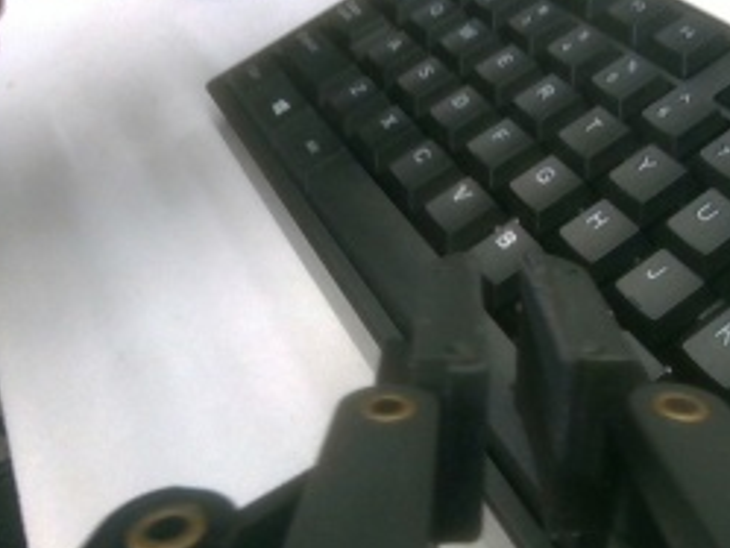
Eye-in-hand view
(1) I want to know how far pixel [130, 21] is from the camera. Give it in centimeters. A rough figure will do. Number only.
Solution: 30
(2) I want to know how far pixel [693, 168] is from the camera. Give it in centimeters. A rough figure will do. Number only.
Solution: 14
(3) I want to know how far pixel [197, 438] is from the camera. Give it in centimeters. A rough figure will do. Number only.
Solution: 17
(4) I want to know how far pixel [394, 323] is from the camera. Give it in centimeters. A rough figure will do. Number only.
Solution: 14
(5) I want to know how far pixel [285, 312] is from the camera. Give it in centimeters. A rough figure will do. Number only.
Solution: 18
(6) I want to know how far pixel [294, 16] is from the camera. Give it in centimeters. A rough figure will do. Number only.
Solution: 26
